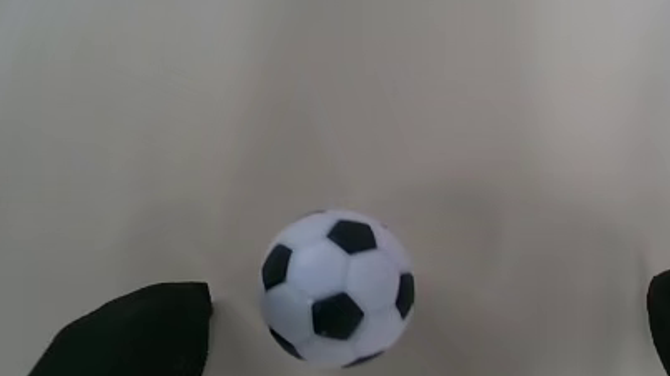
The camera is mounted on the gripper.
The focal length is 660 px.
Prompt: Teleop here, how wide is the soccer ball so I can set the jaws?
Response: It measures about 2.1 cm.

